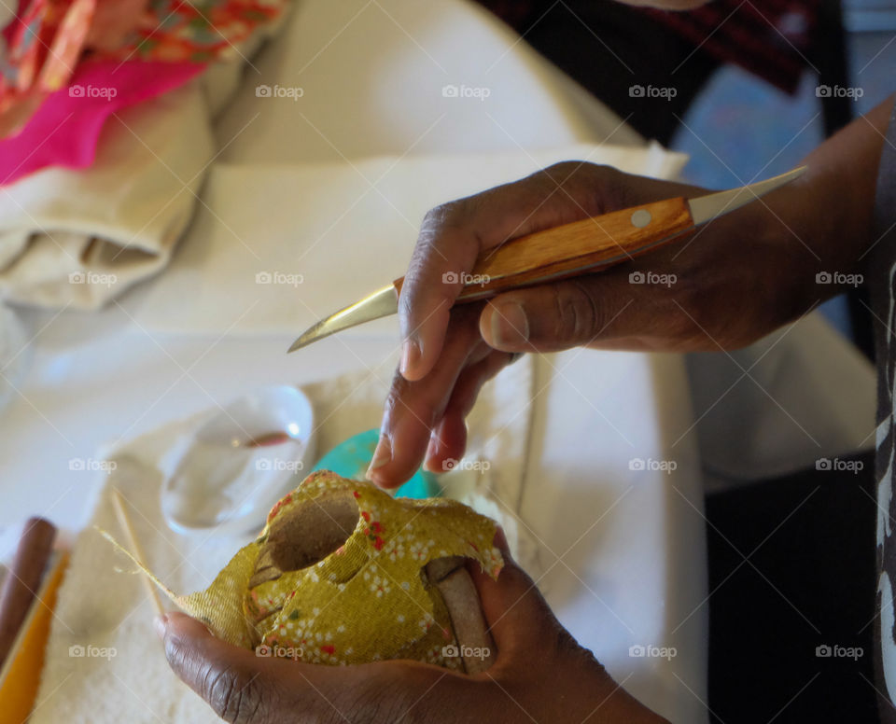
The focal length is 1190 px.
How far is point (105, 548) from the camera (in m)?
0.503
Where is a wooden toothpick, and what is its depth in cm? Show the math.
Position in the image: (135, 547)
Edge pixels: (112, 488), (161, 615)
Size in pixels = √((161 - 112)² + (615 - 488)²) = 136 px
Actual size ≈ 5.8 cm
Distance from the camera = focal length × actual size / size in pixels = 1190 × 5.8 / 136 = 50.8 cm
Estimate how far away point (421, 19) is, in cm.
68.7
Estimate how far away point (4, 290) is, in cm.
59.2
